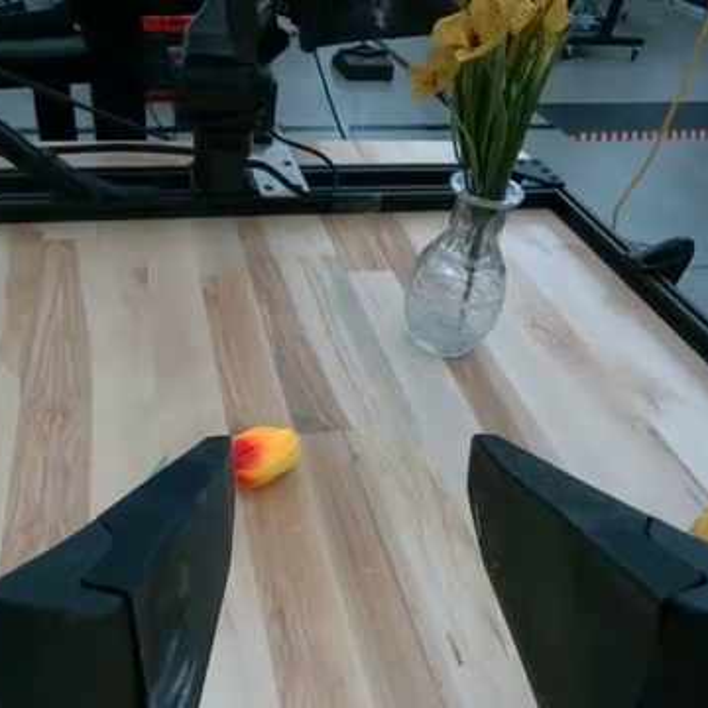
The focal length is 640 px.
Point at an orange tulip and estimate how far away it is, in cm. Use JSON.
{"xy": [266, 445], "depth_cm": 38.6}
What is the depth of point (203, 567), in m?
0.081
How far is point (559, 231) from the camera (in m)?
0.685
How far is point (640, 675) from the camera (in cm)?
6.1
